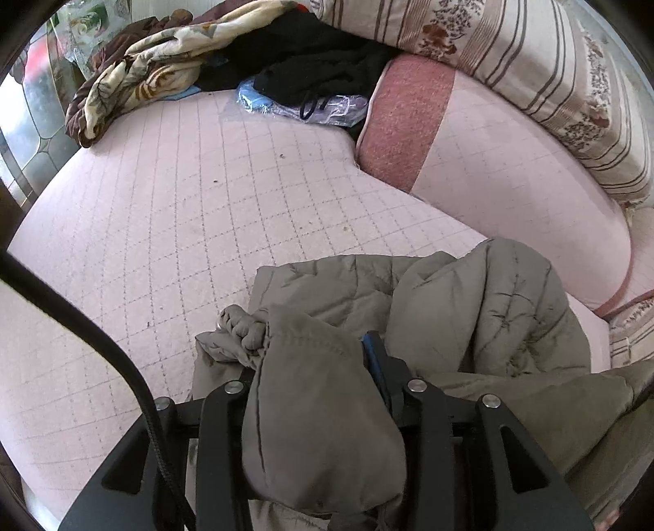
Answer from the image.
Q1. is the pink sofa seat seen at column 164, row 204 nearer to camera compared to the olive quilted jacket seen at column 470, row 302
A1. Nope

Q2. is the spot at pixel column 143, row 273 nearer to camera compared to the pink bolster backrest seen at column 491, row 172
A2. Yep

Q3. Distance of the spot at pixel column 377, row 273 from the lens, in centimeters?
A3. Its depth is about 22.2 cm.

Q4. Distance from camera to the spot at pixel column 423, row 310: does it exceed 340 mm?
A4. Nope

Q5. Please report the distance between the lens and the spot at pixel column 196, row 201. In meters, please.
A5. About 0.266 m.

